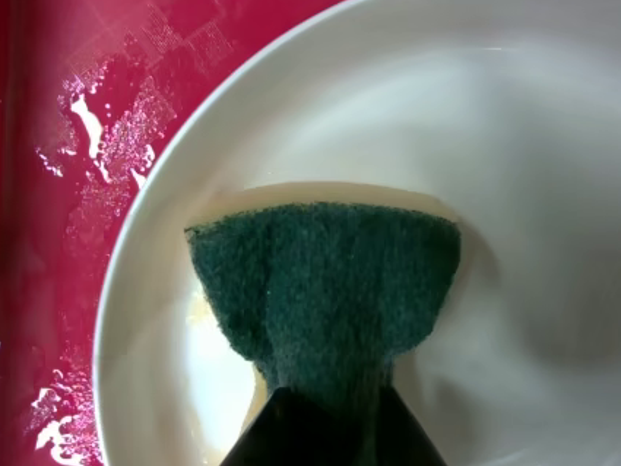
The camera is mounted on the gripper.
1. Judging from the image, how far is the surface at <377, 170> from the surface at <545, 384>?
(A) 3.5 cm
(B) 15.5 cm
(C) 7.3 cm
C
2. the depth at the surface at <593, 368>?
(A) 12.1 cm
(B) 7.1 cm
A
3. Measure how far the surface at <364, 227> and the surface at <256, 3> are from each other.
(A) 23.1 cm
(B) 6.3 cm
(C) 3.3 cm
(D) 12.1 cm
B
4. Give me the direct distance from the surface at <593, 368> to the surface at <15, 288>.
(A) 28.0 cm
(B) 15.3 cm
B
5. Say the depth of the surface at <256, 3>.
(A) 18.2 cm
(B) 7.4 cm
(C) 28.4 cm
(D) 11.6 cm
D
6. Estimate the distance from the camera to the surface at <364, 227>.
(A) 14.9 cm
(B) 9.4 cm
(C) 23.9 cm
B
